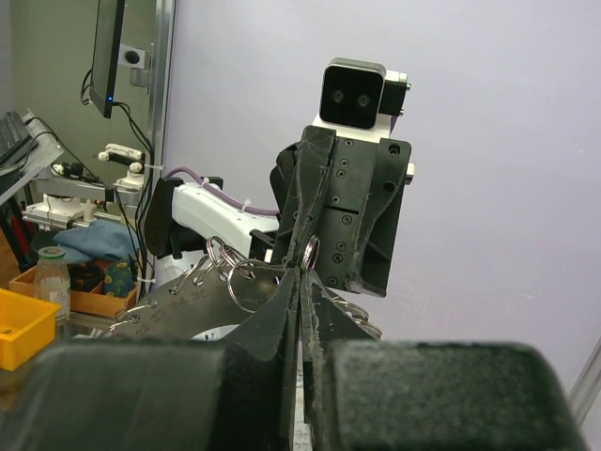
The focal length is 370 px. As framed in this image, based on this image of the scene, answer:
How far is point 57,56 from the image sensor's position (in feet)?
6.95

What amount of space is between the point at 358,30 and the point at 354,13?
0.03 metres

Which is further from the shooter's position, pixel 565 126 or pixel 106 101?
pixel 565 126

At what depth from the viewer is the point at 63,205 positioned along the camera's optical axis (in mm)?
1278

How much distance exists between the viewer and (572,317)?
77.7 centimetres

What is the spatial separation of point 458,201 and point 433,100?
0.20 meters

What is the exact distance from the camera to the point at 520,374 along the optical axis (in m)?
0.03

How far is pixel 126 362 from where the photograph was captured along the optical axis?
33 millimetres

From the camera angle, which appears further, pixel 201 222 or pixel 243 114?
pixel 243 114

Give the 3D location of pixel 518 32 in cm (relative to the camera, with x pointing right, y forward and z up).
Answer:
(37.8, 63.8, 34.7)

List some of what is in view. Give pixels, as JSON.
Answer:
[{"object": "keyring", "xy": [311, 252]}]

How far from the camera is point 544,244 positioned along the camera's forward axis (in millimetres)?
740

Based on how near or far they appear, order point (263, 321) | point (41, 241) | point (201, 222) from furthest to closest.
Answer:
point (41, 241), point (201, 222), point (263, 321)

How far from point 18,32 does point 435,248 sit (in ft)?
8.59

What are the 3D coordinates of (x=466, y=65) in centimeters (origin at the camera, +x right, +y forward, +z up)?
(29.5, 66.3, 29.9)

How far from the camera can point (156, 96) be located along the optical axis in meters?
0.71

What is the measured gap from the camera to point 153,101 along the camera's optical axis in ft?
2.35

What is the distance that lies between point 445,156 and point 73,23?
90.97 inches
